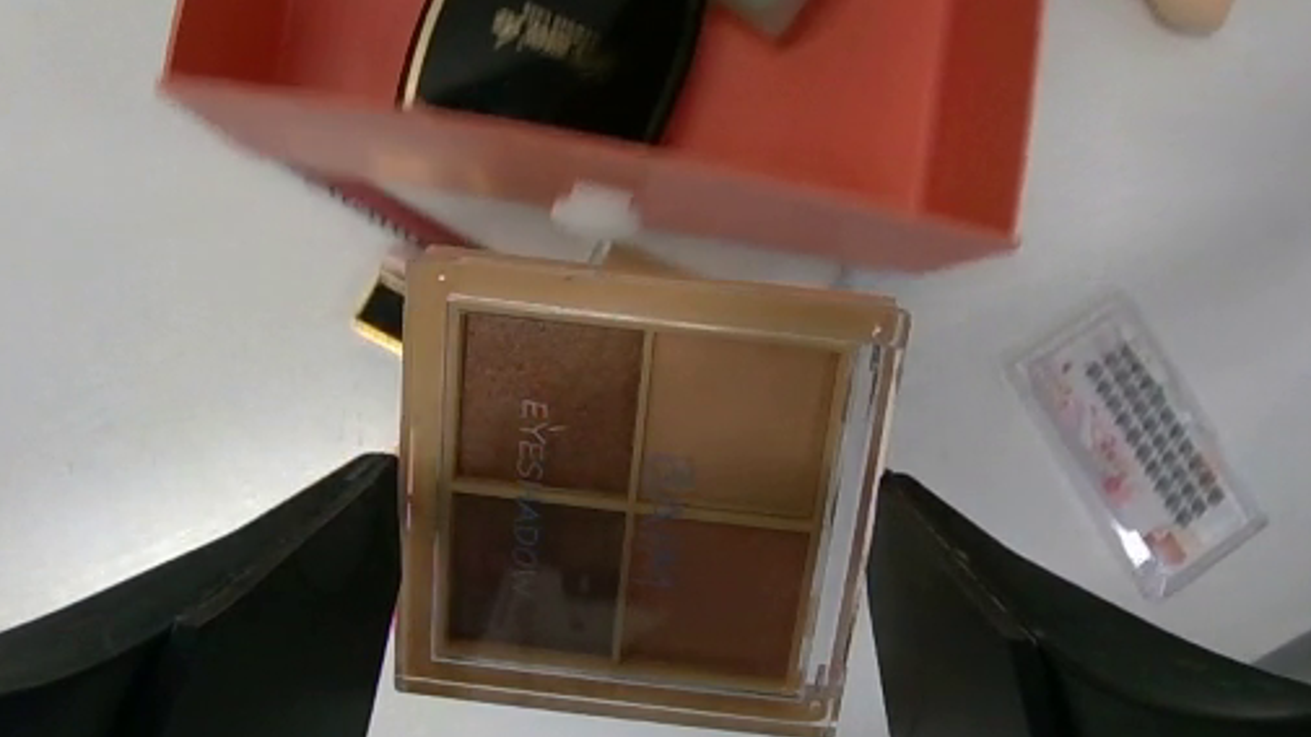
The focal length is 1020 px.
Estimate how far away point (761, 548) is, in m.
0.14
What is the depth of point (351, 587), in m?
0.12
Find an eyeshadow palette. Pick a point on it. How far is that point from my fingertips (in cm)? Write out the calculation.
Where the fingertips would meet: at (633, 487), depth ≈ 14.9 cm
Eyeshadow palette: at (642, 452), depth ≈ 14.0 cm
Forward = object depth − fingertip depth = 14.0 − 14.9 = -0.9 cm
Right of the fingertips ≈ 0.2 cm
Down from the fingertips ≈ -0.6 cm
Total distance = √(forward² + right² + down²) = √((-0.9)² + 0.2² + (-0.6)²) = 1.1 cm
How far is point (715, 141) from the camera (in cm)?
27.4
